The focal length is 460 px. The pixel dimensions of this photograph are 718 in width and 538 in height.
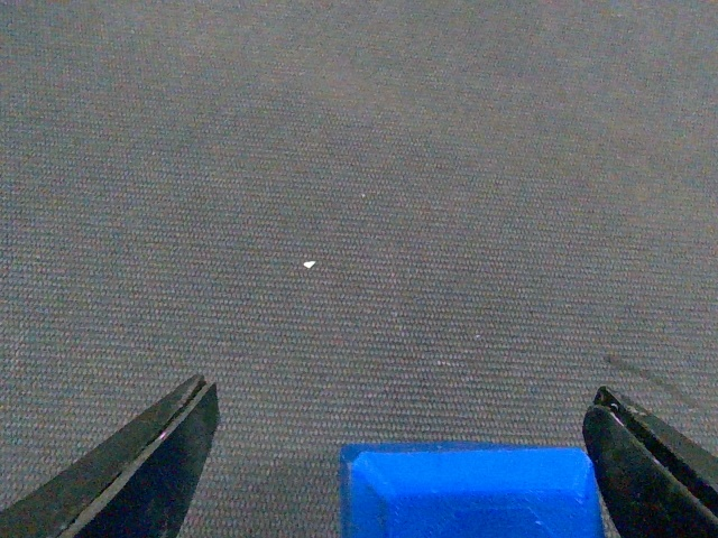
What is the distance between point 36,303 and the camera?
15.1cm

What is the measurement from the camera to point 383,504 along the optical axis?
2.85 inches

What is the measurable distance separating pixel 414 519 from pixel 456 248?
11.6cm

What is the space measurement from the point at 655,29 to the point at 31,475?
325 mm

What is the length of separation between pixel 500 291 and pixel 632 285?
53 millimetres

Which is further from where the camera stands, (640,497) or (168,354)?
(168,354)

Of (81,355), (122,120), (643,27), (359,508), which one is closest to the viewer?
(359,508)

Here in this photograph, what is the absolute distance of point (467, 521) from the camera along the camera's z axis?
7.2 centimetres

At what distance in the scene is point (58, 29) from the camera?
196mm

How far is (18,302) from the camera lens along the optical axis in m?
0.151

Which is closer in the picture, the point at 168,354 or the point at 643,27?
the point at 168,354

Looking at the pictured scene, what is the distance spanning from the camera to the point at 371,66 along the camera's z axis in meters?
0.205

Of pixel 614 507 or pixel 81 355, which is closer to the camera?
pixel 614 507

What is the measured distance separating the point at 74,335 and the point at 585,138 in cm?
21.6

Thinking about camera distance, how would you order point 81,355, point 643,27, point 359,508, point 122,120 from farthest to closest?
point 643,27 > point 122,120 > point 81,355 > point 359,508

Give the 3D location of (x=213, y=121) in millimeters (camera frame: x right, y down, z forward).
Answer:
(-63, -66, 186)

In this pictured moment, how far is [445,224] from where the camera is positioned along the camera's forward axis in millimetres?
177

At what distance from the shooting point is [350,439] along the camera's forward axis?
14.3 cm

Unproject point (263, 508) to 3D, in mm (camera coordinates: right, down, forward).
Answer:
(-31, 67, 133)

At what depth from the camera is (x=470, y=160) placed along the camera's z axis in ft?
0.623

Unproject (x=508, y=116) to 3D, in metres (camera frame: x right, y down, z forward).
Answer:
(0.063, -0.074, 0.202)

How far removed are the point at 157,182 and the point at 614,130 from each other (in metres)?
0.197

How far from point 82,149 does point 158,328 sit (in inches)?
3.24
